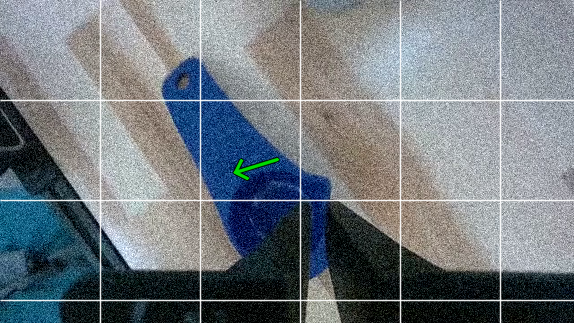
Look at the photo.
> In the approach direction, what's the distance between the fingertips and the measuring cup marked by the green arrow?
41 mm
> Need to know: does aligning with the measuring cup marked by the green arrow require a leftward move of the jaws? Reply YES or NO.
YES
